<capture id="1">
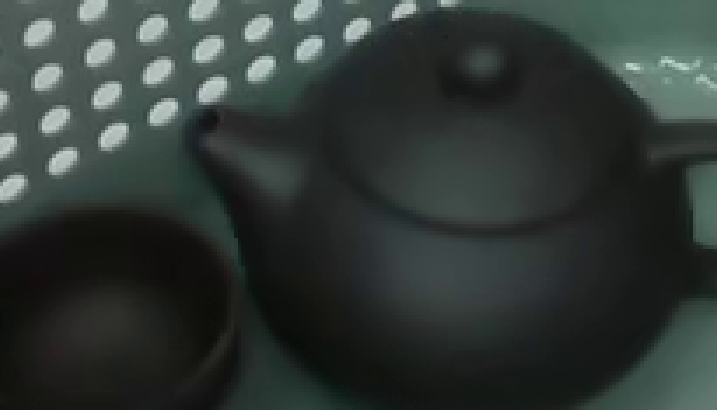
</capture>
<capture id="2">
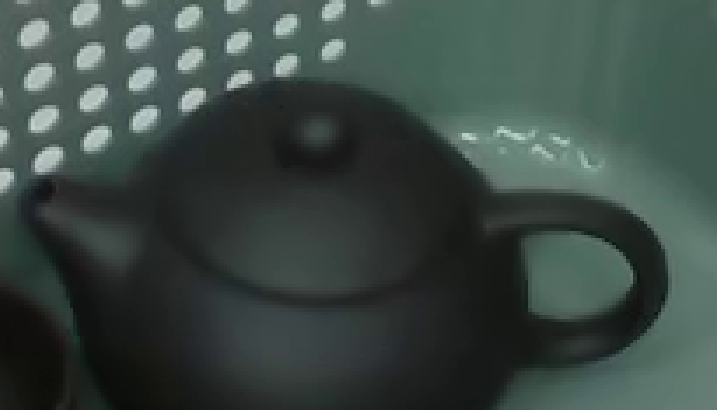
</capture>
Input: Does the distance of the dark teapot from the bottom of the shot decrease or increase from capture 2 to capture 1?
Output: increase
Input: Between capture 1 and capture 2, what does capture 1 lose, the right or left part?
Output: right
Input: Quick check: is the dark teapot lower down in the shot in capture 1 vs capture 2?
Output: no
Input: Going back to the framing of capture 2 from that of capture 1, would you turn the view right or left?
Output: right
